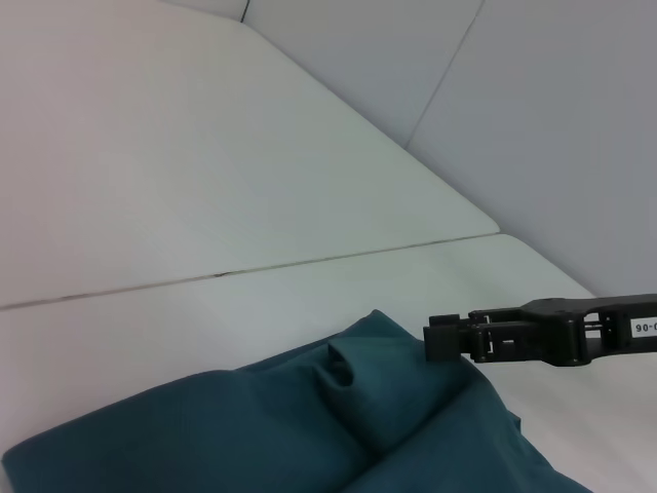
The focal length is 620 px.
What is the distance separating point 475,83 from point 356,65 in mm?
202

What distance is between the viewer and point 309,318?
44.7cm

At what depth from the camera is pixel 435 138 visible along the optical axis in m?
0.871

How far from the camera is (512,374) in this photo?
1.661 feet

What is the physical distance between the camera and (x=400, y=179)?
78.2 cm

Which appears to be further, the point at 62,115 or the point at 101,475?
the point at 62,115

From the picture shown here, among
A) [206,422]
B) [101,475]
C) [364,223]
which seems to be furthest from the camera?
[364,223]

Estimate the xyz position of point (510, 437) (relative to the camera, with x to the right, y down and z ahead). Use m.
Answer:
(0.115, 0.114, 0.385)

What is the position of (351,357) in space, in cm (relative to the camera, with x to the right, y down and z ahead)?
(1.8, 6.5, 37.7)

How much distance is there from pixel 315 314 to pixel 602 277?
0.441 metres

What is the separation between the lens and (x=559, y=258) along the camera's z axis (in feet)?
2.536

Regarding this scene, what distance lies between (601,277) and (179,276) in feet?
1.749

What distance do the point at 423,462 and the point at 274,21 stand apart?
86.1 cm

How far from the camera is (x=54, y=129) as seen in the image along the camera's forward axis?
0.509m

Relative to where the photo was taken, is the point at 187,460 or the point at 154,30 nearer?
the point at 187,460

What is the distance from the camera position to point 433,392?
0.386 meters

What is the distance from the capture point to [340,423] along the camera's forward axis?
0.358m

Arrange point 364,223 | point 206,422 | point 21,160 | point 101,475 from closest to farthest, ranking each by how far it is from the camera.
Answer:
1. point 101,475
2. point 206,422
3. point 21,160
4. point 364,223

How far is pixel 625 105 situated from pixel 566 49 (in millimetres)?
98

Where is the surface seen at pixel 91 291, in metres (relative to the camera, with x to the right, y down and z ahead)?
(-0.136, 0.024, 0.373)

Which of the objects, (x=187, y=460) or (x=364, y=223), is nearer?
(x=187, y=460)

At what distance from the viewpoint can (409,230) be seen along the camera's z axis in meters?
0.660

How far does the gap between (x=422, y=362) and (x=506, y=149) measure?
0.485m
